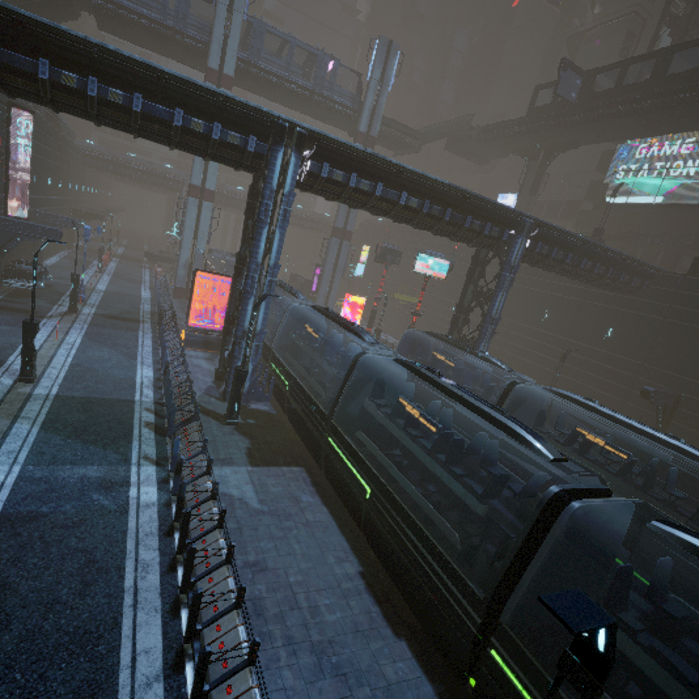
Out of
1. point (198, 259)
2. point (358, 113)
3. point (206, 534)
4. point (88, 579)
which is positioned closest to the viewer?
point (88, 579)

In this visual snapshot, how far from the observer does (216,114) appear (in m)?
15.7

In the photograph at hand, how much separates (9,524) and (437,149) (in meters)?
83.3

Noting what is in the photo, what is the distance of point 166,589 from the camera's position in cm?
883

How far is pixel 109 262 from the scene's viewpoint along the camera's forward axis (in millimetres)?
49367

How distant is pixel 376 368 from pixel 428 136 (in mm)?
40059

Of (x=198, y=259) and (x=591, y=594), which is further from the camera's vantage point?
(x=198, y=259)

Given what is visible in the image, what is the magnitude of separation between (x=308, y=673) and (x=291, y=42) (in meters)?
44.8

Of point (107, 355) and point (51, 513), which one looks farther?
point (107, 355)

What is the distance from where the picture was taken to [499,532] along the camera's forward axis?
11.1m

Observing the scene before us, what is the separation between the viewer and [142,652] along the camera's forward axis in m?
7.40

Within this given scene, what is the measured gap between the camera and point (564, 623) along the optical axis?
315cm

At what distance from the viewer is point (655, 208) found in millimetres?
41790

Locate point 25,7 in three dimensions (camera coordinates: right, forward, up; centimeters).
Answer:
(-2354, 3106, 2471)

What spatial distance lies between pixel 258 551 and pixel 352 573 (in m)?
2.56

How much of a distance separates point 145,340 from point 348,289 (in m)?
45.8

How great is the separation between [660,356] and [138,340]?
33400 millimetres

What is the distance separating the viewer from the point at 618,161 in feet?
144

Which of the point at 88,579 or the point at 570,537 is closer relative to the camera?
the point at 570,537

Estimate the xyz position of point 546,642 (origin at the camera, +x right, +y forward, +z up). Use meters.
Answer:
(4.04, 8.41, -6.03)

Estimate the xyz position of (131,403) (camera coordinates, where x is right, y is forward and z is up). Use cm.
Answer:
(-891, 1672, -224)

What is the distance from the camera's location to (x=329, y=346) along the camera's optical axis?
57.1 feet

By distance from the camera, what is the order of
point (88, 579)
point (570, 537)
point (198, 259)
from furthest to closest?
point (198, 259) > point (88, 579) > point (570, 537)
